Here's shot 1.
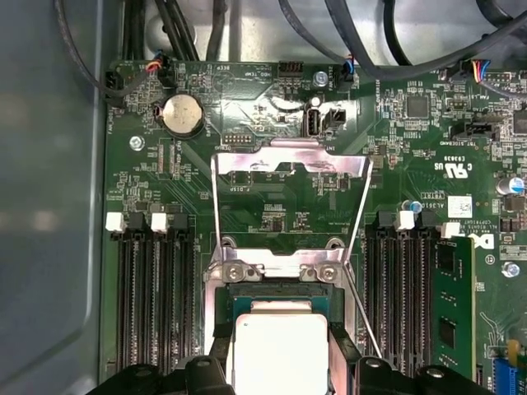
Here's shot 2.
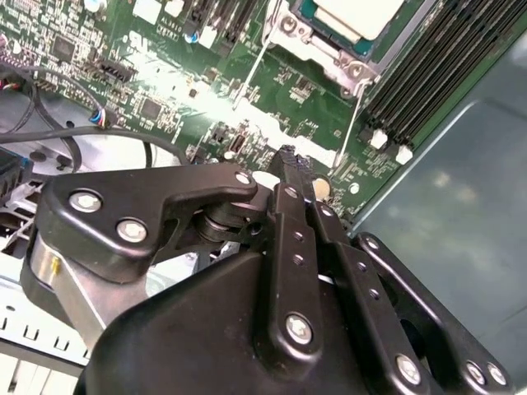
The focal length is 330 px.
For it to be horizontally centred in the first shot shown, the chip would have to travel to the left.
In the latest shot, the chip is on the left.
